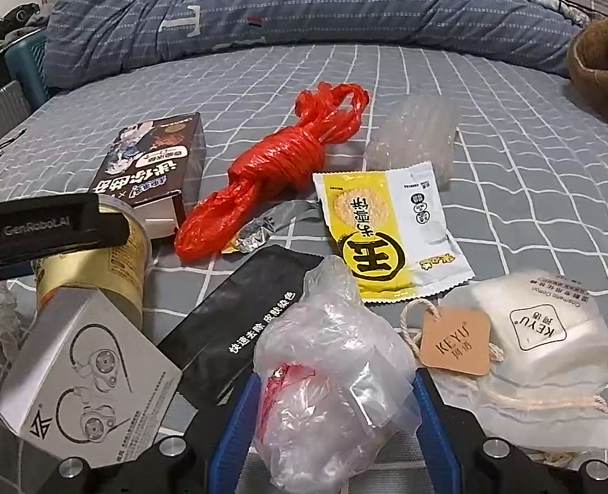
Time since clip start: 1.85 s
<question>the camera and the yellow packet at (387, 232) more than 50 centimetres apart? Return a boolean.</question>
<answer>False</answer>
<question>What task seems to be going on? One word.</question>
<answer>Grasping</answer>
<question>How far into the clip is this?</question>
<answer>1.85 seconds</answer>
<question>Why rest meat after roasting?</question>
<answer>To help it keep its juices</answer>
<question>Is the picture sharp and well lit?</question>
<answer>The lighting is fairly even and most objects are clear, though the image looks a little soft.</answer>
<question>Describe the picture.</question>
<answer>A gripper with blue-edged jaws is at a crumpled clear plastic bag on a grey checked bedspread, surrounded by packets, boxes, a tied red plastic bag and a white drawstring pouch.</answer>
